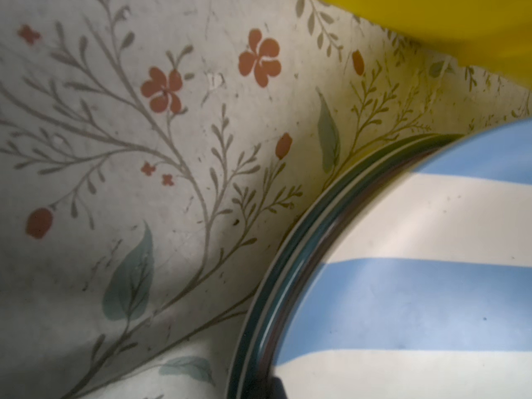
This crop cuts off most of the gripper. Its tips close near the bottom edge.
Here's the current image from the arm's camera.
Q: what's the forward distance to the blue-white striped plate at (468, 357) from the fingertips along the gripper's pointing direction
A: Still 2 centimeters.
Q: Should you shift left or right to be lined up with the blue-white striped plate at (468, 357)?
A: right
